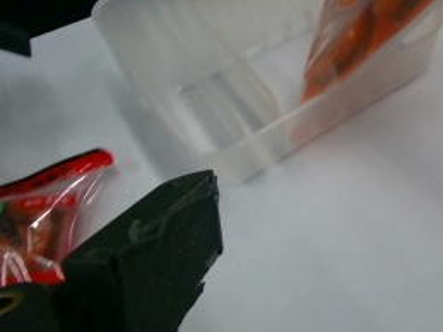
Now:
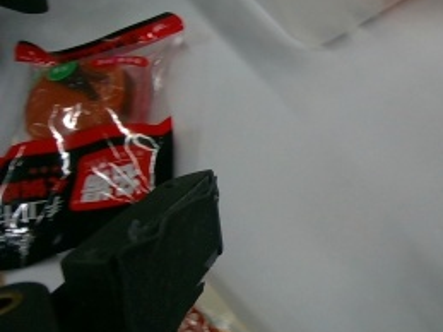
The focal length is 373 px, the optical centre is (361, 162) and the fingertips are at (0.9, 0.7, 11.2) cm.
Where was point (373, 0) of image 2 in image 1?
[285, 144]
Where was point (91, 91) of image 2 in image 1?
[17, 235]
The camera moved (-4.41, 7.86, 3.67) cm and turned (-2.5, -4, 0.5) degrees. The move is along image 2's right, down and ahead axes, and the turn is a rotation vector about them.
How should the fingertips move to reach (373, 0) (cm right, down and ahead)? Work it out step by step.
Same point in image 1: (285, 144)
Lens distortion: small
Without the rotation = (285, 144) rotated by (2.5, 4, -0.5) degrees = (311, 128)
Shift in y = 128 - 0 = 128 px
Pixels from centre = 128 - 162 = -34 px
Depth = (focal length * move down - pixels from centre * move ahead) / shift = (373 * 7.86 - (-34) * 3.67) / 128 = (2931.78 - (-124.78)) / 128 = 3056.56 / 128 = 23.9 cm
Right of the camera = (x - centre x) * depth / focal length = (373 - 361) * 23.9 / 373 = 0.8 cm
Down from the camera = (y - centre y) * depth / focal length = (0 - 162) * 23.9 / 373 = -10.4 cm
Offset = (right, down, depth) - fingertips = (0.8, -10.4, 23.9) - (0.9, 0.7, 11.2) = (-0.1, -11.1, 12.7) cm
Between the fingers? no
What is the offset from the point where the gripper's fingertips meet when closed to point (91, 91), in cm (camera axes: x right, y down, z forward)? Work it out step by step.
Same point in image 1: (17, 235)
Lens distortion: small
Without the rotation = (17, 235) rotated by (2.5, 4, -0.5) degrees = (65, 217)
Shift in y = 217 - 91 = 126 px
Pixels from centre = 217 - 162 = 55 px
Depth = (focal length * move down - pixels from centre * move ahead) / shift = (373 * 7.86 - 55 * 3.67) / 126 = (2931.78 - 201.85) / 126 = 2729.93 / 126 = 21.7 cm
Right of the camera ~ -15.9 cm
Down from the camera ~ -4.2 cm
Offset = (right, down, depth) - fingertips = (-15.9, -4.2, 21.7) - (0.9, 0.7, 11.2) = (-16.8, -4.9, 10.5) cm
Between the fingers? no
